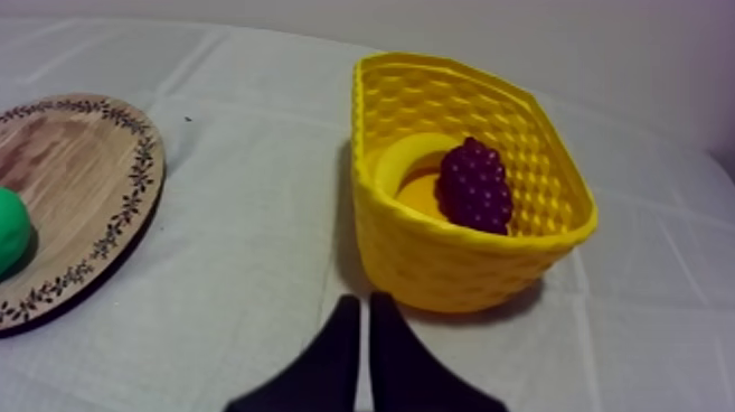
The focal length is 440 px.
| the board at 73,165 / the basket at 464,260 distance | 35.9 centimeters |
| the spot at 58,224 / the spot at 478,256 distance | 32.7 centimeters |
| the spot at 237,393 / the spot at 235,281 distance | 8.6 centimeters |
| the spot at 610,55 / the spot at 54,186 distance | 75.2 centimeters |
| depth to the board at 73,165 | 34.6 centimeters |
